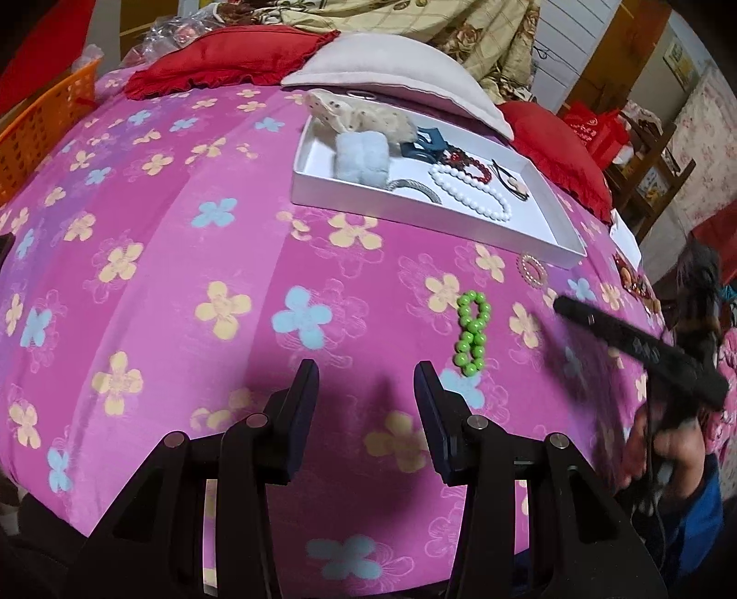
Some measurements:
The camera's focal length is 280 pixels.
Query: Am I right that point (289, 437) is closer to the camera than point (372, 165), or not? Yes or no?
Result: Yes
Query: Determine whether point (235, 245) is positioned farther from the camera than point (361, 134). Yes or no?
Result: No
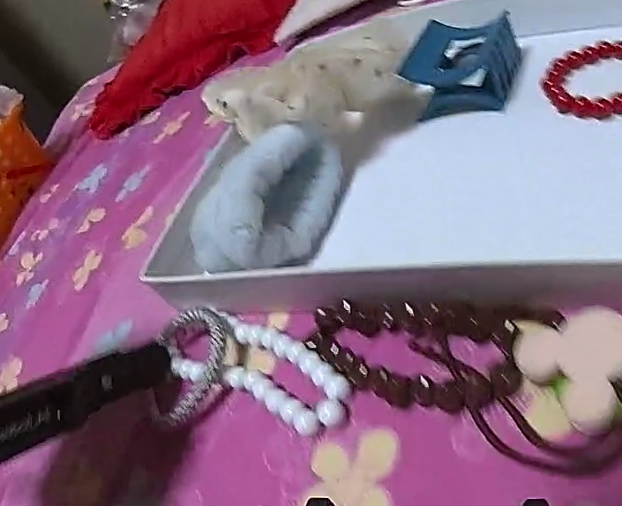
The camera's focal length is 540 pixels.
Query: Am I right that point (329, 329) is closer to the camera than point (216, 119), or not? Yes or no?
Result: Yes
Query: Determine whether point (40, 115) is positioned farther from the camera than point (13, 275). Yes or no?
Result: Yes
